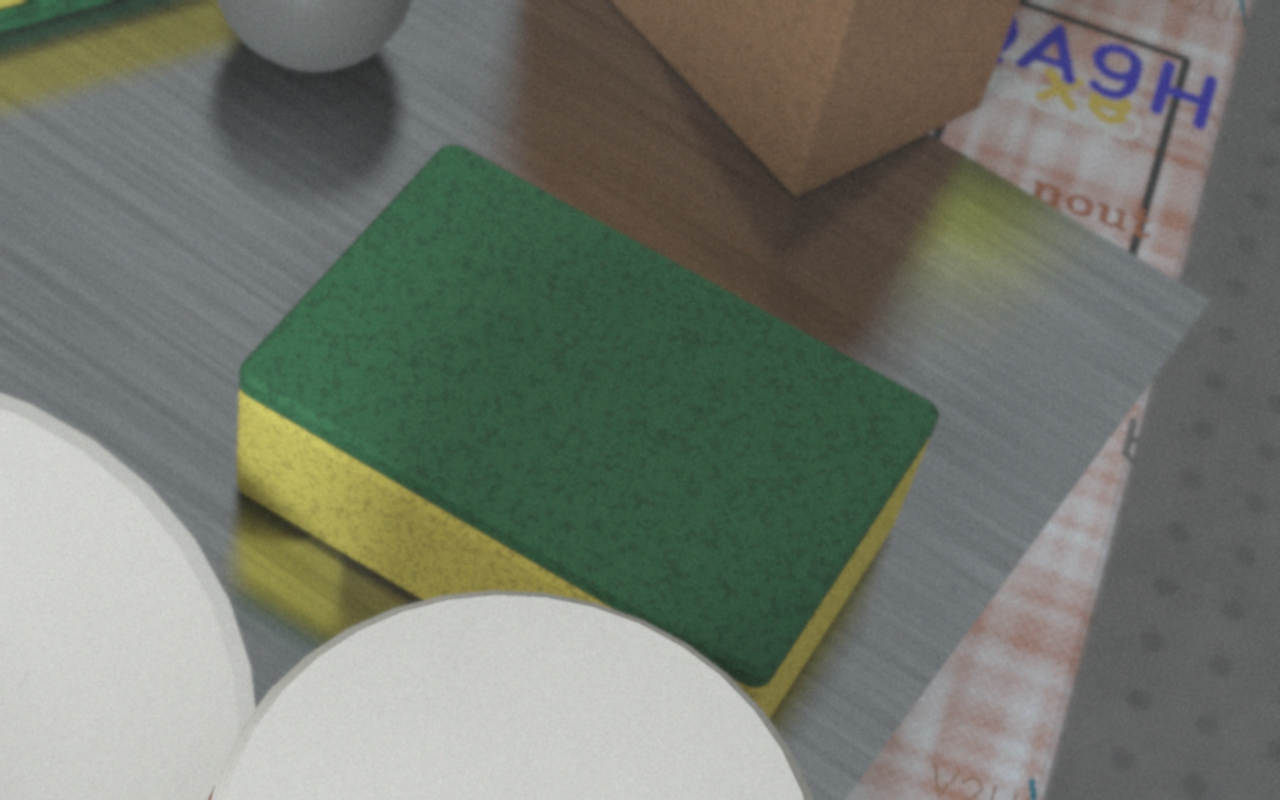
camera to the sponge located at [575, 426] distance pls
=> 43.7 cm
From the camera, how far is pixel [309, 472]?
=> 44.3 cm
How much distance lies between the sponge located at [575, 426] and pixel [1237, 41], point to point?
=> 22.8 cm
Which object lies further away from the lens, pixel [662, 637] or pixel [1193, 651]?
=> pixel [1193, 651]
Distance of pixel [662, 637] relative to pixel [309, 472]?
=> 13.4 cm
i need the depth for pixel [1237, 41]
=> 58.1 cm
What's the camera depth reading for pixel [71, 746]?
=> 41.9 cm
